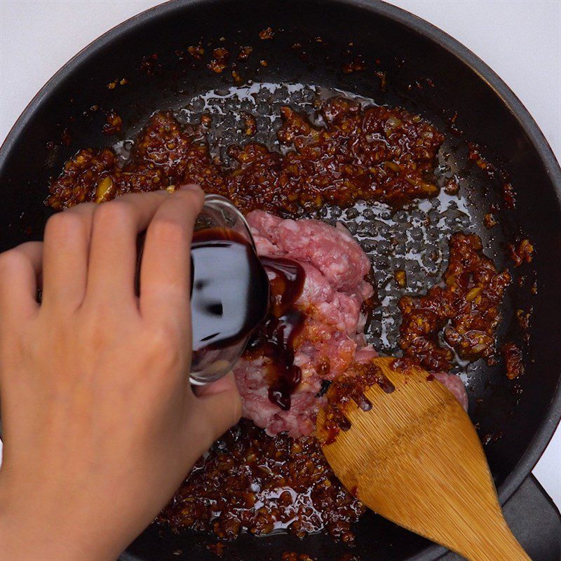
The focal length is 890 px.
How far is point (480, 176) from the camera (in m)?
0.449
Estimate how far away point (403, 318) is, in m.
0.445
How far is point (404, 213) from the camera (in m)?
0.451
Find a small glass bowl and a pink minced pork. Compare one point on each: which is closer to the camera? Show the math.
Small glass bowl: pixel (233, 352), depth ≈ 35.8 cm
Pink minced pork: pixel (320, 322), depth ≈ 41.4 cm
Depths: 35.8 < 41.4
Closer to the camera: small glass bowl
